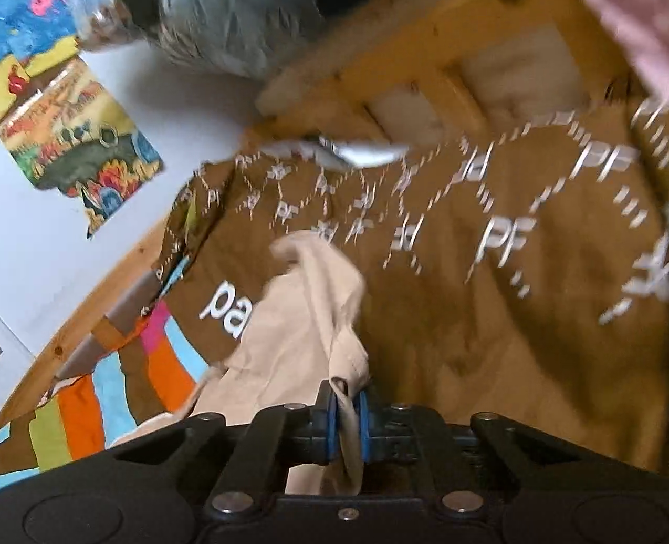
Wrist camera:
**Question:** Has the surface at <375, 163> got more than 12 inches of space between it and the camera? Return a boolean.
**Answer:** true

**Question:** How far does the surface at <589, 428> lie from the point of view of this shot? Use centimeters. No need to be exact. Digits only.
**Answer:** 14

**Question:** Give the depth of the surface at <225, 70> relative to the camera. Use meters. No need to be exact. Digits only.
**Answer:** 0.61

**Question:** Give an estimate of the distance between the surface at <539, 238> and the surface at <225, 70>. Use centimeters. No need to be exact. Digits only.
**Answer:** 62

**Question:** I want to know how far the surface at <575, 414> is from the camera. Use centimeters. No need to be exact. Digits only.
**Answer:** 15

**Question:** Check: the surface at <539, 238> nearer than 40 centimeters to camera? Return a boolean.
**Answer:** true

